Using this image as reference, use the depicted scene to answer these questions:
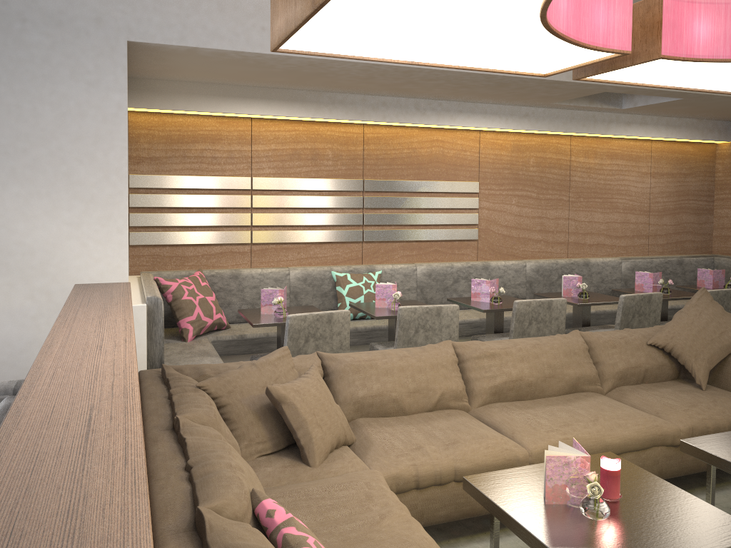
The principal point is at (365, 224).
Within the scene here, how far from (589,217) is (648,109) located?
1.10 m

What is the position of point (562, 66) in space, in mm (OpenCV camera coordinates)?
(754, -608, 2420)

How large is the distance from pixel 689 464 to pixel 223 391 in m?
2.13

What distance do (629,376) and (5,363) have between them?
317cm

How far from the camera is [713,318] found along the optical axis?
3395 millimetres

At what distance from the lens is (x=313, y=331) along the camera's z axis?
11.3 feet

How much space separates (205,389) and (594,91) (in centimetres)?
354

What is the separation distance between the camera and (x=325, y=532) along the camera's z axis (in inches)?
73.8

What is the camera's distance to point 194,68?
393 cm

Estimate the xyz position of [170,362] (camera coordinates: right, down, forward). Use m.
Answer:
(-1.08, 0.77, 3.51)

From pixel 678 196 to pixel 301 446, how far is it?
17.4 ft

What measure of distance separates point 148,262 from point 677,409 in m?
3.46

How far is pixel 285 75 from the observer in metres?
4.10

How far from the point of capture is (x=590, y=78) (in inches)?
105

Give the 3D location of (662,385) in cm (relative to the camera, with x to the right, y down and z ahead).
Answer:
(159, 86, 337)

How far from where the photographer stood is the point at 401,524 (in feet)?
6.39

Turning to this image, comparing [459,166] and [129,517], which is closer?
[129,517]

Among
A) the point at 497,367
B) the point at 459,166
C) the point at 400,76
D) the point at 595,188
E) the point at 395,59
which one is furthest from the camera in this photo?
the point at 595,188

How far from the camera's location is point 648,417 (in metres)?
2.90

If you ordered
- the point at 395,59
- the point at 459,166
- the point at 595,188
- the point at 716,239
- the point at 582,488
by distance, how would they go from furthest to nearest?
the point at 716,239, the point at 595,188, the point at 459,166, the point at 395,59, the point at 582,488

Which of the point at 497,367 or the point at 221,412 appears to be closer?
the point at 221,412

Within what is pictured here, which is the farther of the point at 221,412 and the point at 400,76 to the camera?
the point at 400,76

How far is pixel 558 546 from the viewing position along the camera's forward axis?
5.87 ft
